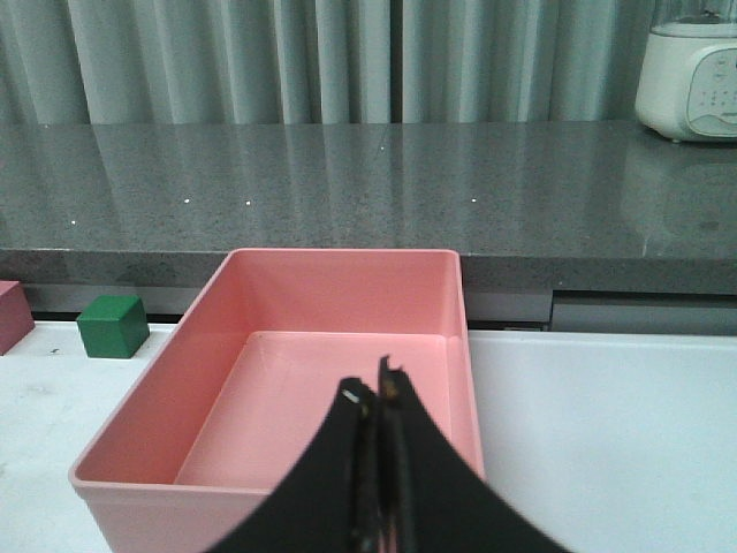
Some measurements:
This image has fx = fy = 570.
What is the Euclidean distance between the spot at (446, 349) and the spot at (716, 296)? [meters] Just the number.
0.294
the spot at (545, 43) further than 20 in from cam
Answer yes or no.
Yes
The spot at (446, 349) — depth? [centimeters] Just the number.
59.7
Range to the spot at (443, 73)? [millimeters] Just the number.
1158
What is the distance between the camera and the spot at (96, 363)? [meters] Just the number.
0.606
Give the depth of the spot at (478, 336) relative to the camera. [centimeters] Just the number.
62.3
